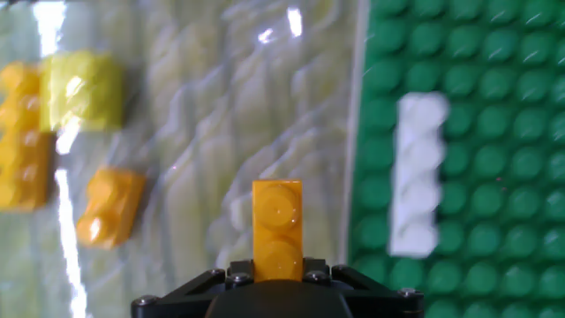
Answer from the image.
The spot at 151,286 is how far from the camera? A rough figure will do.
Answer:
About 329 millimetres from the camera.
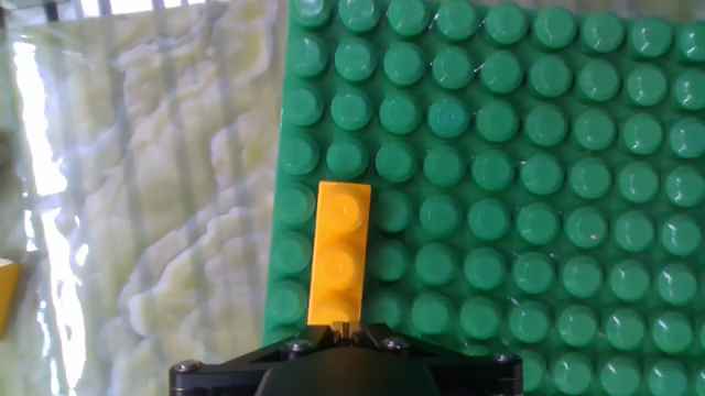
The spot at 582,168 is how far from the camera? A rough figure will do.
Answer:
About 323 millimetres from the camera.
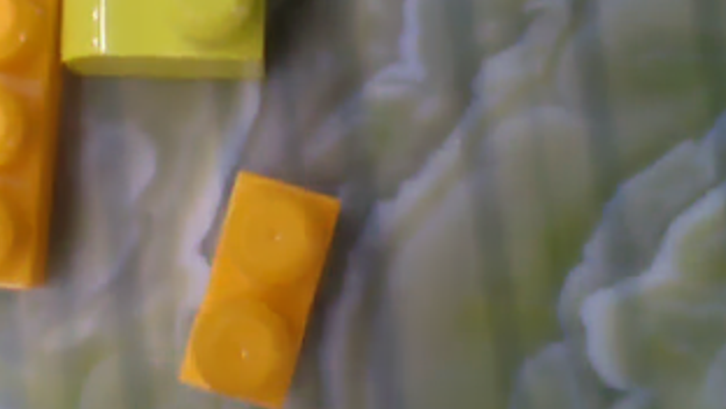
The spot at 315,29 is how far from the camera? A rough figure will do.
Answer:
About 345 millimetres from the camera.
